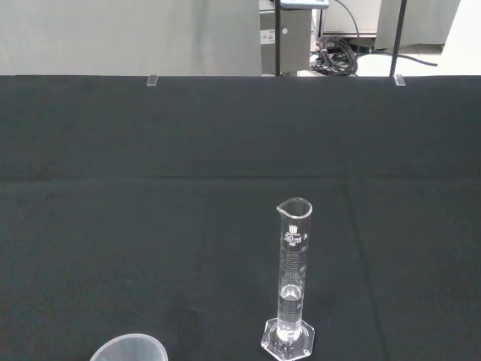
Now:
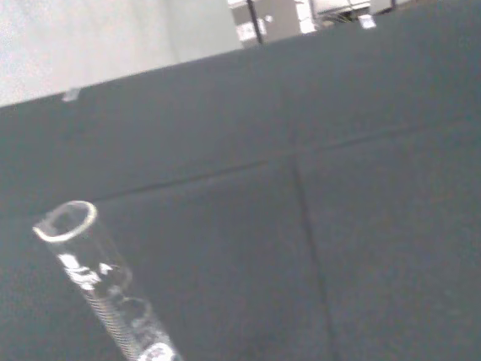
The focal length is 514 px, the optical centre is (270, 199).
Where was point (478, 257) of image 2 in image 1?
[467, 272]
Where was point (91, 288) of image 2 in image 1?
[294, 245]
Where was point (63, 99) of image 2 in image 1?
[146, 83]
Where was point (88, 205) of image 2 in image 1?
[306, 201]
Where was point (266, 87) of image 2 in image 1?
[318, 115]
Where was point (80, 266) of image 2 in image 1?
[297, 232]
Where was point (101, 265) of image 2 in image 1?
[305, 234]
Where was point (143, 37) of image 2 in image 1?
[171, 22]
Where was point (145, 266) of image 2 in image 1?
[238, 234]
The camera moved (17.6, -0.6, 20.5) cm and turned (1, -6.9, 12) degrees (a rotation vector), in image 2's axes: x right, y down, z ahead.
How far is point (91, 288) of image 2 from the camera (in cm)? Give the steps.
Match in image 1: (294, 245)
Lens distortion: small
Corrected for the turn = (294, 245) rotated by (-1, 6.9, -12) degrees = (367, 242)
Disparity in x = 367 - 91 = 276 px
Pixels from centre = 367 - 270 = 97 px
Depth = (focal length · move right - pixels from centre · move ahead) / disparity = (514 · 17.6 - 97 · 20.5) / 276 = (9046.4 - 1988.5) / 276 = 7057.9 / 276 = 25.6 cm
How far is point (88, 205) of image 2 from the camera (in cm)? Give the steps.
Match in image 1: (306, 201)
Lens distortion: small
Corrected for the turn = (306, 201) rotated by (-1, 6.9, -12) degrees = (369, 196)
Disparity in x = 369 - 88 = 281 px
Pixels from centre = 369 - 270 = 99 px
Depth = (focal length · move right - pixels from centre · move ahead) / disparity = (514 · 17.6 - 99 · 20.5) / 281 = (9046.4 - 2029.5) / 281 = 7016.9 / 281 = 25.0 cm
